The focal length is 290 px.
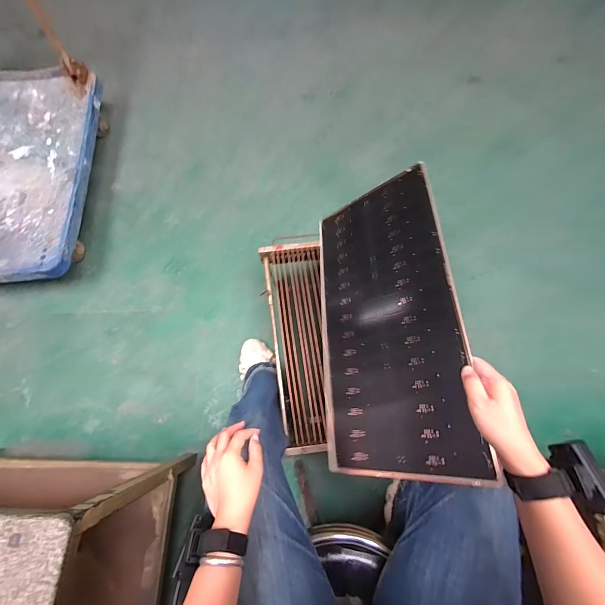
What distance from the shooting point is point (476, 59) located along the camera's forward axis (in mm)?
1474

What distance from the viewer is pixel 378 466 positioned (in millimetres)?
441

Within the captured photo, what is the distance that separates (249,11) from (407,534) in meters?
2.432

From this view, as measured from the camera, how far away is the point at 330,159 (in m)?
1.218

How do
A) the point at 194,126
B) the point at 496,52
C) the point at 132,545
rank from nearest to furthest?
the point at 132,545 → the point at 194,126 → the point at 496,52

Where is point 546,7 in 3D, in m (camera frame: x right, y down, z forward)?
(1.228, -1.485, 1.460)

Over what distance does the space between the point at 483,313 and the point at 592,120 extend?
0.930 metres

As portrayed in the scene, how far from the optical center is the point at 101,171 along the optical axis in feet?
3.950

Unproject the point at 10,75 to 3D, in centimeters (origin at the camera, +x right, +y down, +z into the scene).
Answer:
(-115.9, -90.0, 115.2)

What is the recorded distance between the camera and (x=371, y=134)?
1.231 m

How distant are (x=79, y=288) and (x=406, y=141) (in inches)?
55.20

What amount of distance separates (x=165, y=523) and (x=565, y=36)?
2.494 meters

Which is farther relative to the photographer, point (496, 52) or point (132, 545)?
point (496, 52)

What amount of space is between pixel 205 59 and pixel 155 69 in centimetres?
26.7

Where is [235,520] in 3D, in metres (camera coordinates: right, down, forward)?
(-0.089, 0.290, 0.387)

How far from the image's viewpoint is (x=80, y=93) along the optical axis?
112.8cm

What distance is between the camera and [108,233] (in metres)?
1.128

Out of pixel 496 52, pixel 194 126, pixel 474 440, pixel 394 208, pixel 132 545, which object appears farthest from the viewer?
pixel 496 52

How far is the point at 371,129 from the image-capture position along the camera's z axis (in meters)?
1.237

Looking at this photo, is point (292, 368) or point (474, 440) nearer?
point (474, 440)

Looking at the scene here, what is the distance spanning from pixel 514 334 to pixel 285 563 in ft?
3.560

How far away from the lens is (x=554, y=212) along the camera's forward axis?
1103 mm

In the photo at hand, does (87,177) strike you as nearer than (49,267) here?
No
